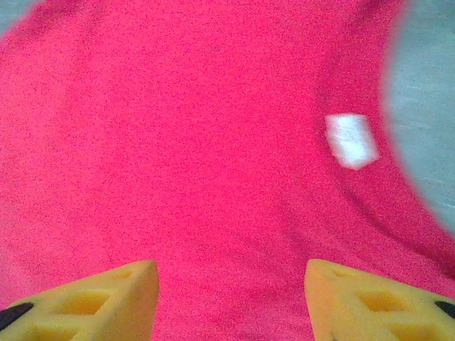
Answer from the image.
- How long is the small white tag in reality in millimeters? No need to be exact.
= 35
- Can you measure the red fabric located at x=163, y=140 to the small white tag located at x=350, y=138 in millimeters? No need to be exact.
= 141
- Width of the small white tag please. In millimeters, please. No need to be exact.
= 24
- Find the distance between the red fabric and the camera. In millimeters, please. No need to be exact.
= 229
